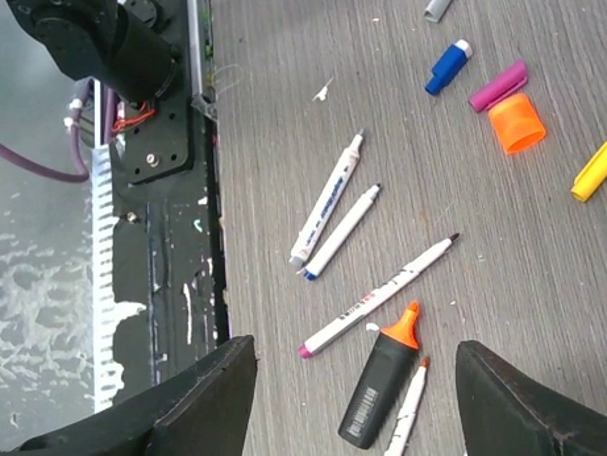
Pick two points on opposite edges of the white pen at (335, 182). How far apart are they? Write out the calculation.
True span ~ 11.2 cm
Edges: (294, 265), (363, 129)
Apparent span = sqrt((363 - 294)**2 + (265 - 129)**2) = 153 px
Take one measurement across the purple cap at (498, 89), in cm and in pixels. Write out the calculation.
True span ~ 4.0 cm
Edges: (474, 107), (526, 69)
Apparent span = sqrt((526 - 474)**2 + (107 - 69)**2) = 64 px
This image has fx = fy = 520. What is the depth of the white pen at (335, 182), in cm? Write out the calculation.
Distance = focal length * true span / apparent span = 520 * 11.2 / 153 = 38.1 cm
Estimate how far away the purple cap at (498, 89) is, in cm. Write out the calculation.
Distance = focal length * true span / apparent span = 520 * 4.0 / 64 = 32.5 cm
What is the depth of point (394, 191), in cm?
36.5
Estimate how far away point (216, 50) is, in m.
0.457
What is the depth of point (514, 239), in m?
0.328
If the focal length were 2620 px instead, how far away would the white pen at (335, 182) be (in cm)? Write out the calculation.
Distance = focal length * true span / apparent span = 2620 * 11.2 / 153 = 191.8 cm
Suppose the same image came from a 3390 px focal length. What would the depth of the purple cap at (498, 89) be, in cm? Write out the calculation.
Distance = focal length * true span / apparent span = 3390 * 4.0 / 64 = 211.9 cm
